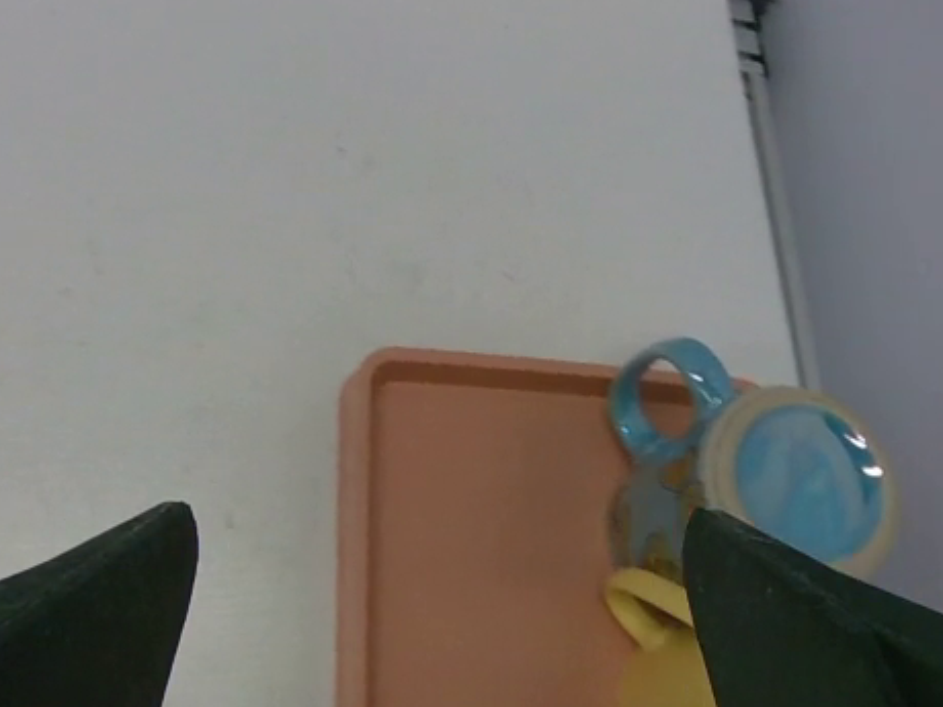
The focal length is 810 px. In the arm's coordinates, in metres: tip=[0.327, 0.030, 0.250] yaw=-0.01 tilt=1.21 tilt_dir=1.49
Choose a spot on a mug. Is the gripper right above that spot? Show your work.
Mug: pixel (780, 458)
Spot straight below the gripper: (348, 624)
Offset right in the image ≈ 0.155 m
Offset up in the image ≈ 0.058 m
Image right, in the arm's axes = (cos(yaw), sin(yaw)) = (cos(-0.01), sin(-0.01)) = (1.000, -0.010)
Image up, in the arm's axes = (-sin(yaw), cos(yaw)) = (0.010, 1.000)
Move = offset right * image right + offset up * image up = 0.155 * (1.000, -0.010) + 0.058 * (0.010, 1.000) = (0.156, 0.056) m
New position = tip + move = (0.327, 0.030) + (0.156, 0.056) = (0.483, 0.086) m
Length of the move = sqrt(0.156^2 + 0.056^2) = 0.166 m
Lined up (within 0.02 m)? 0.166 >= 0.02, so no
